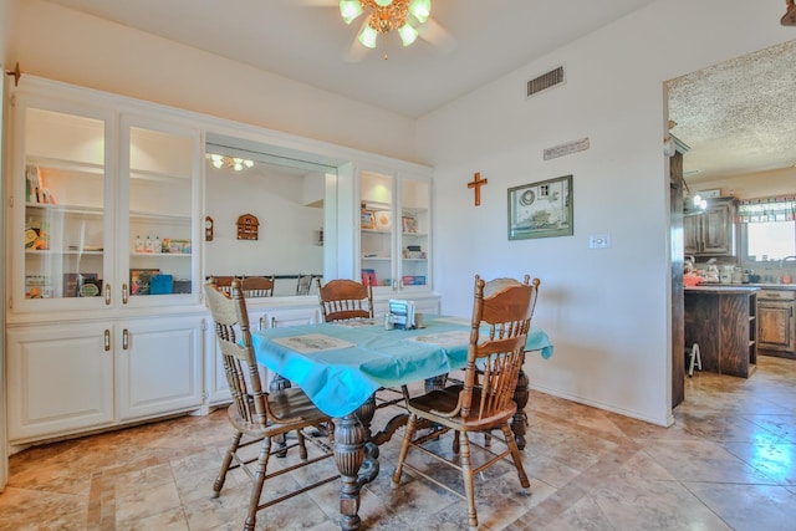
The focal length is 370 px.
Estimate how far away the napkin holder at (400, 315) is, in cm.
221.5
